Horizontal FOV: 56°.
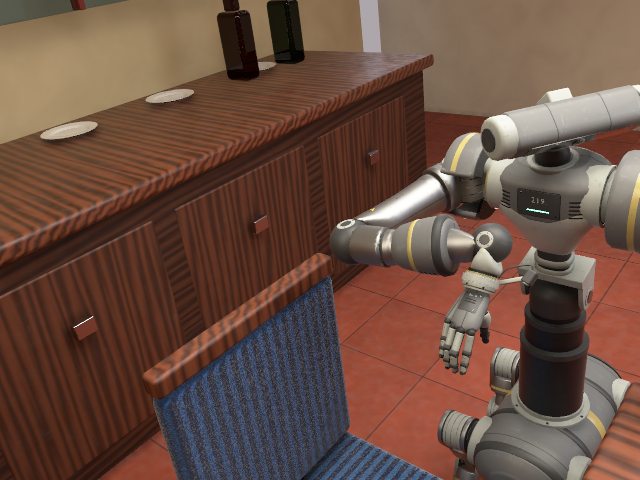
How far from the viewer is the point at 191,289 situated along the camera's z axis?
2488mm

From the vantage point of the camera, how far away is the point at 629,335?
2.70 metres

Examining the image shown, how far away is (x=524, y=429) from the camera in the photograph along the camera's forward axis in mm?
1545

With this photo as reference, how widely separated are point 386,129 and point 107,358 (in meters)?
1.91

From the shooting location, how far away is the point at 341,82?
10.221 ft

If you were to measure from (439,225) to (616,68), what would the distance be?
4486 mm

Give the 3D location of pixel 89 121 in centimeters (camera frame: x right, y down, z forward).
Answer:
(-112.2, -57.7, 294.9)

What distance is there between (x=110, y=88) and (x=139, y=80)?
19.9 centimetres

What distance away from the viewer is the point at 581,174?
1.19 metres

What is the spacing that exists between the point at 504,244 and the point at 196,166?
4.971ft

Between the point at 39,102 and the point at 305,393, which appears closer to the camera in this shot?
the point at 305,393

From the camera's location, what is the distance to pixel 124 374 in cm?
230.9

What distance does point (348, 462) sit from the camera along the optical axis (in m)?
1.68

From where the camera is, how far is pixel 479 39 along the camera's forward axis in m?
5.41

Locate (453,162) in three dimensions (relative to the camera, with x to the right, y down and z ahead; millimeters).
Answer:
(290, -168, 1316)

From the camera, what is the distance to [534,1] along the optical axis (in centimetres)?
498.0

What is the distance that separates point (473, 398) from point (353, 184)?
50.24 inches

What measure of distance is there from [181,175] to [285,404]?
3.615ft

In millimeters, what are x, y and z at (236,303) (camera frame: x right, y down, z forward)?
(-373, 284, 2705)

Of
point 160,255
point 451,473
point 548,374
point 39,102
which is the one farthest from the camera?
point 39,102

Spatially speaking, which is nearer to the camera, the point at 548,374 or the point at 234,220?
the point at 548,374

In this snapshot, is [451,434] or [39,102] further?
[39,102]

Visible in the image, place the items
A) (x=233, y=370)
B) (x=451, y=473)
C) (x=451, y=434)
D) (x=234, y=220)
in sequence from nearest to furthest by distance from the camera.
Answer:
(x=233, y=370), (x=451, y=434), (x=451, y=473), (x=234, y=220)
